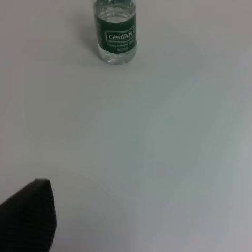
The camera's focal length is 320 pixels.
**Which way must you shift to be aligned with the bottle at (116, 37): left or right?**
Left

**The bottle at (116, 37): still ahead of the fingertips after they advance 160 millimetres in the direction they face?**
Yes

